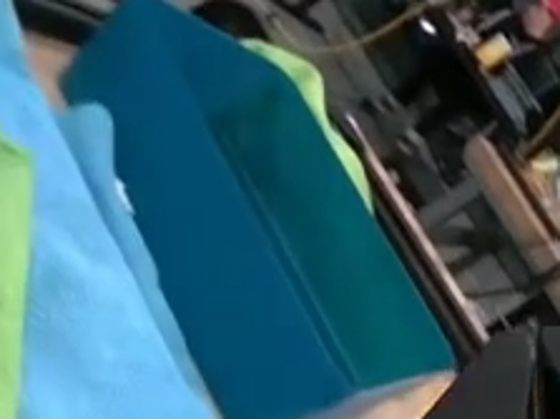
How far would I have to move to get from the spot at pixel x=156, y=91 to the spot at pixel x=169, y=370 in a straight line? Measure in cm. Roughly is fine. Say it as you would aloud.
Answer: Sixteen centimetres.
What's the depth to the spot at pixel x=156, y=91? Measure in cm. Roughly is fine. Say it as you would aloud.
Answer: Forty-five centimetres.
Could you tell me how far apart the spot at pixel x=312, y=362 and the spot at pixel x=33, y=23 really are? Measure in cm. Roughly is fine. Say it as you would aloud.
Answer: Twenty-five centimetres.
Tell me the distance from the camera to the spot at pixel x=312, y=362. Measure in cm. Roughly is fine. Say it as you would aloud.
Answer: Thirty-eight centimetres.
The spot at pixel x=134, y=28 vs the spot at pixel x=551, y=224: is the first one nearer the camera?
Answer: Yes.
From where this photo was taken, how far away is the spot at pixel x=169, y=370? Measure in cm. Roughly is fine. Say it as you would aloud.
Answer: Thirty-six centimetres.
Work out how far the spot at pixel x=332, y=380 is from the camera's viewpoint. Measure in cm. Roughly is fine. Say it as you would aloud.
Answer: Thirty-eight centimetres.
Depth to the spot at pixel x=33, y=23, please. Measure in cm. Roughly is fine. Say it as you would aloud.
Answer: Forty-nine centimetres.
